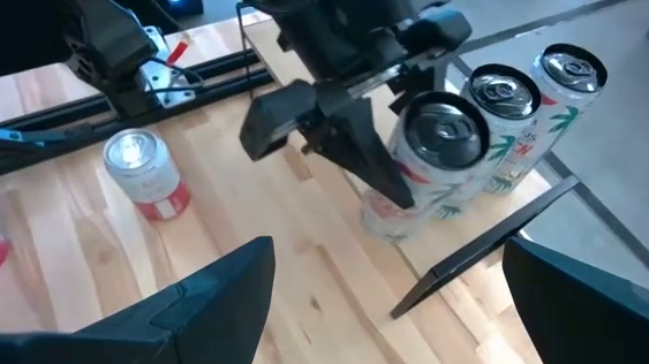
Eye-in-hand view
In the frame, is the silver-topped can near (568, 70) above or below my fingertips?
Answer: above
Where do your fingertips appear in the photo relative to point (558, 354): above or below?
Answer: above
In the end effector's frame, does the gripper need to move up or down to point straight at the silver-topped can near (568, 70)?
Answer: up
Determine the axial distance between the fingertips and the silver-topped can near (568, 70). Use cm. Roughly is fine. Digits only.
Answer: 22
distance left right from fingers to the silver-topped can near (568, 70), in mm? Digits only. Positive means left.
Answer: -154
